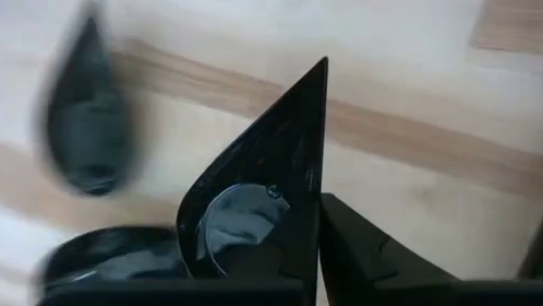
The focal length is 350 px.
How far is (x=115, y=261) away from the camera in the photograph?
183 mm

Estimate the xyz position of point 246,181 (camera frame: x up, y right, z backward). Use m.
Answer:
(-0.010, -0.008, -0.121)

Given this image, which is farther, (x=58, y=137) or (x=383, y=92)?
(x=58, y=137)

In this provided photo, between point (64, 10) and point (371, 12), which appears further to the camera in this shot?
point (64, 10)

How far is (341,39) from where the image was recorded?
15.3 cm

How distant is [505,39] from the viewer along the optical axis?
0.140m

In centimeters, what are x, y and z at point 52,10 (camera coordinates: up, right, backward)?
(7.0, -10.8, -17.5)

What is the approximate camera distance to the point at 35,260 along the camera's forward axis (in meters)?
0.225

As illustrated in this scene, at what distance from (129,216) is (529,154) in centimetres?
20.4

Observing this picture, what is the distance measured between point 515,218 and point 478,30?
88mm

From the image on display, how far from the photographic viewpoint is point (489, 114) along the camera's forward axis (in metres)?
0.149

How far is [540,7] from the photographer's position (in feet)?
0.440

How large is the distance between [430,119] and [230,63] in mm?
95

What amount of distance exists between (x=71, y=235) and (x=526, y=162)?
244 mm

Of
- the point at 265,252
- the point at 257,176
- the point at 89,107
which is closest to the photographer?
the point at 265,252

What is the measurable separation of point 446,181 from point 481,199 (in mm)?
18

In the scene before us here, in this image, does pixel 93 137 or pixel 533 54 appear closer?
pixel 533 54

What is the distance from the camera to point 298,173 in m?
0.118

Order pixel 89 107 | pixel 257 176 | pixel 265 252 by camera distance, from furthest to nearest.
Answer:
1. pixel 89 107
2. pixel 257 176
3. pixel 265 252

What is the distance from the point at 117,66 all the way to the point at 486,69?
0.171m

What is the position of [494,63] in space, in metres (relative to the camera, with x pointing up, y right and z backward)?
(0.037, 0.094, -0.143)

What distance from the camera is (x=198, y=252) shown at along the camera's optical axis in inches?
4.88

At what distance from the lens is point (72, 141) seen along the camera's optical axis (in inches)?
7.02
